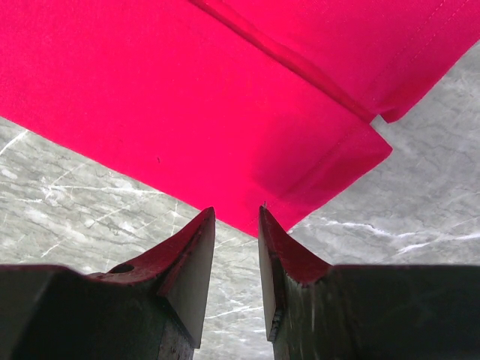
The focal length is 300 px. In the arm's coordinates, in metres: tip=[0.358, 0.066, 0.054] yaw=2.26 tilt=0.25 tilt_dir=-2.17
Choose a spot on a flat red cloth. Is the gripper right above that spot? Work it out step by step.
Flat red cloth: pixel (225, 105)
Going straight down, the gripper lands at: (242, 171)
Error right in the image ~ -0.008 m
Error up in the image ~ 0.043 m
Image right, in the arm's axes = (cos(yaw), sin(yaw)) = (cos(2.26), sin(2.26)) = (-0.636, 0.772)
Image up, in the arm's axes = (-sin(yaw), cos(yaw)) = (-0.772, -0.636)
Move = error right * image right + error up * image up = -0.008 * (-0.636, 0.772) + 0.043 * (-0.772, -0.636) = (-0.028, -0.034) m
Target = tip + move = (0.358, 0.066) + (-0.028, -0.034) = (0.330, 0.032) m
Length of the move = sqrt((-0.028)**2 + (-0.034)**2) = 0.044 m
Lined up (within 0.02 m)? 0.044 >= 0.02, so no
